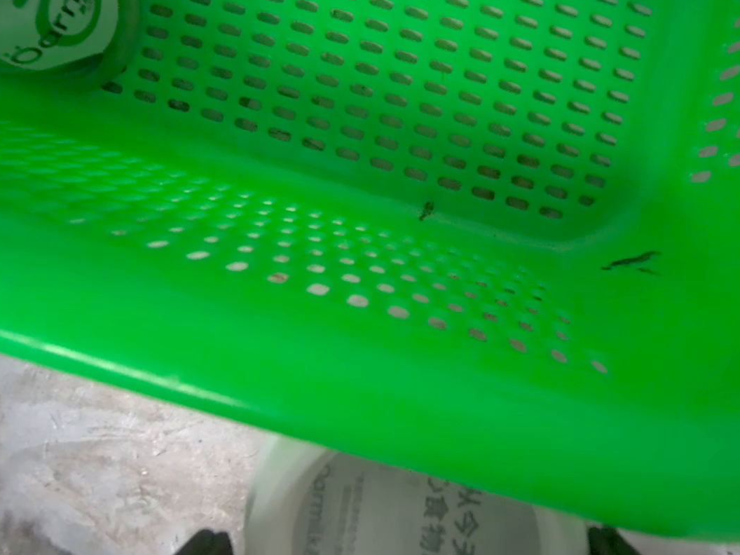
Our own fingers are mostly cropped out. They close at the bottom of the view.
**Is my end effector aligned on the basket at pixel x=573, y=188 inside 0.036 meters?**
no

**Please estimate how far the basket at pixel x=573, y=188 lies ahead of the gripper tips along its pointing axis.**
3.5 inches

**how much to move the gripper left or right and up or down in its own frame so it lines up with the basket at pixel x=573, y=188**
right by 2.1 inches, up by 1.8 inches

